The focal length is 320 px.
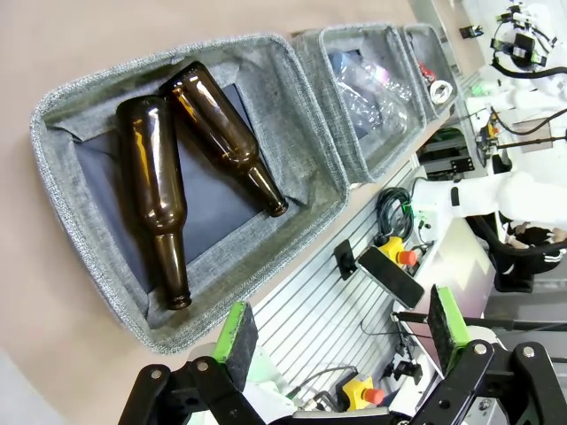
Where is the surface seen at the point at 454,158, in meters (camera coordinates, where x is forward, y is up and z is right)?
(1.831, 0.373, 1.094)

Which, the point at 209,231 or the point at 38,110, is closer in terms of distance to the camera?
the point at 38,110

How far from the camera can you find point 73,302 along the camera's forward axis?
0.248 meters

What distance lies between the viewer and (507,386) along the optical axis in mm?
79

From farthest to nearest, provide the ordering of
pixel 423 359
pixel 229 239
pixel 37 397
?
1. pixel 423 359
2. pixel 229 239
3. pixel 37 397

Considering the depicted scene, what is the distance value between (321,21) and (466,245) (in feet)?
3.158

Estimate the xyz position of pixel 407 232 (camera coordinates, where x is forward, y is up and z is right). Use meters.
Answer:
(0.894, -0.044, 0.364)

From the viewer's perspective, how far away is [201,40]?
1.146 feet

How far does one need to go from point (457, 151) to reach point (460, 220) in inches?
39.32

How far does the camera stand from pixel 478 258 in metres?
1.140

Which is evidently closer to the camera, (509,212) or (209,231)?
(209,231)

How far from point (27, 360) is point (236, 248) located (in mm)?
261

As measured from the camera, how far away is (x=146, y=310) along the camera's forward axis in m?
0.283

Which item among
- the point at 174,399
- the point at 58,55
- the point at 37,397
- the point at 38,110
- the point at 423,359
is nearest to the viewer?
the point at 174,399

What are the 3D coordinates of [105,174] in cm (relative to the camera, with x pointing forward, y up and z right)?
(26.8, 4.0, -16.7)

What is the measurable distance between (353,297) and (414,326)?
189 millimetres

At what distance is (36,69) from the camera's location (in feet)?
0.725

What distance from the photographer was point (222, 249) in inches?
13.95

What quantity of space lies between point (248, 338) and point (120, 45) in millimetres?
326

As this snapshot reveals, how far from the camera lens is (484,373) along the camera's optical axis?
74 mm

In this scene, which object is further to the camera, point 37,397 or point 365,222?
point 365,222

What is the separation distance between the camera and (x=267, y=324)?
1.902ft

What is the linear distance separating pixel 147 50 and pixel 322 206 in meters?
0.279
